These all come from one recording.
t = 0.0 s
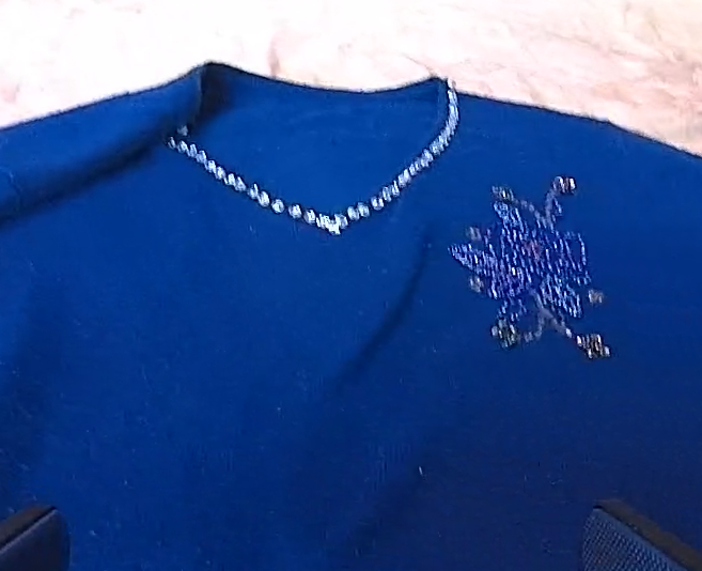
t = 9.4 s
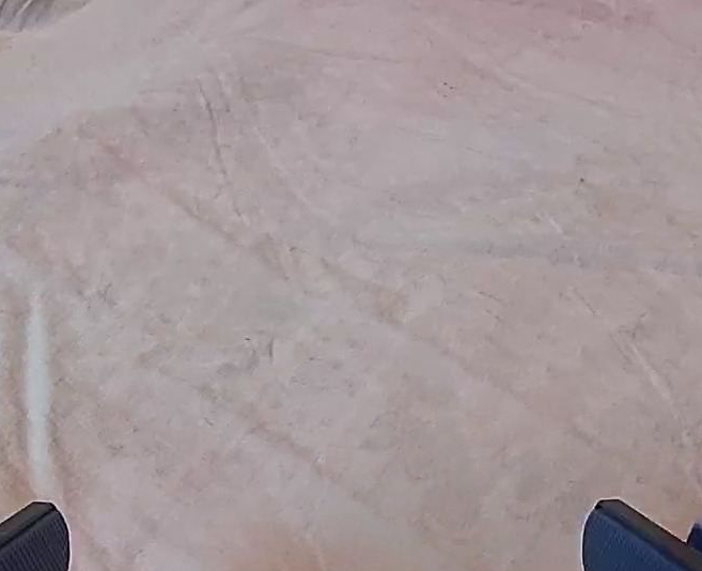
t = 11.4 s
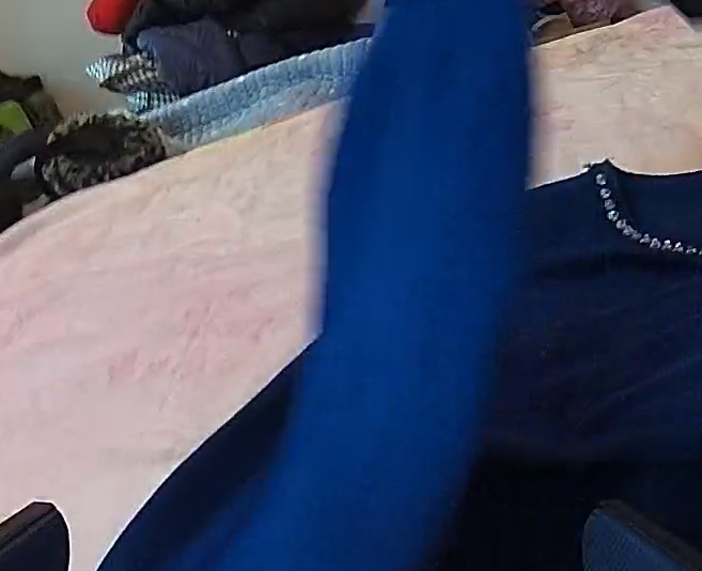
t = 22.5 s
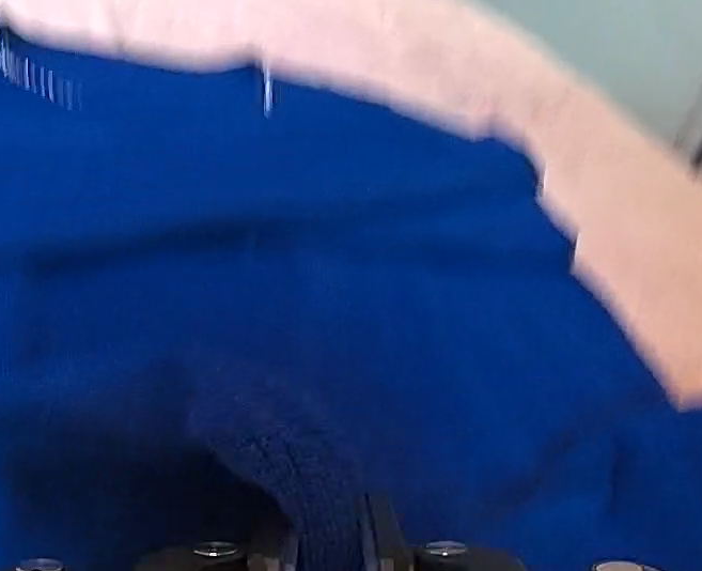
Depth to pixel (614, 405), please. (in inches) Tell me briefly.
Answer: Estimated at 12.4 inches.
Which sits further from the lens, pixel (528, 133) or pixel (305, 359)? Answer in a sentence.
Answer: My answer is pixel (528, 133).
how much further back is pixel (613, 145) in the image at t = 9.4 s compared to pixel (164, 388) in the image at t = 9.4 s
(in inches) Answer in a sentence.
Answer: That's about 3.8 inches.
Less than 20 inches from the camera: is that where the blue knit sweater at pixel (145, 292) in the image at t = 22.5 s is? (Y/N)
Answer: Y.
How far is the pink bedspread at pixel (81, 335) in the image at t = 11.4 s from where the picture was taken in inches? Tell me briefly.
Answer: Close to 17.7 inches.
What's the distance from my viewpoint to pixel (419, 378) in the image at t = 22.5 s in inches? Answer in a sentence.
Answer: It's 11.4 inches away.
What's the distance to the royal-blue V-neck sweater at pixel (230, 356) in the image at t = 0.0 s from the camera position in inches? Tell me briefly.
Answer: 9.5 inches, roughly.
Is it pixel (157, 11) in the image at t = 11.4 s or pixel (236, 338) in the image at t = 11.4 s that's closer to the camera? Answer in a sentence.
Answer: That would be pixel (236, 338) in the image at t = 11.4 s.
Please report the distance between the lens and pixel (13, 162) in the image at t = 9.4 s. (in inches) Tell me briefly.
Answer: Roughly 11.8 inches.
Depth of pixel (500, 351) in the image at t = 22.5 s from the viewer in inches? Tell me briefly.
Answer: About 12.6 inches from the camera.
